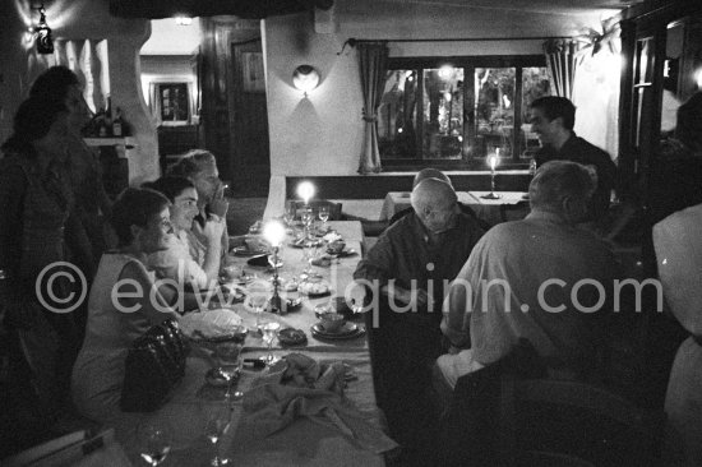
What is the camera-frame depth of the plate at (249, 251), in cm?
432.4
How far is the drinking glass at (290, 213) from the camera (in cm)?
570.9
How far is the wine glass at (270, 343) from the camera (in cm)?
254.5
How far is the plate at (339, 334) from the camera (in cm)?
252.9
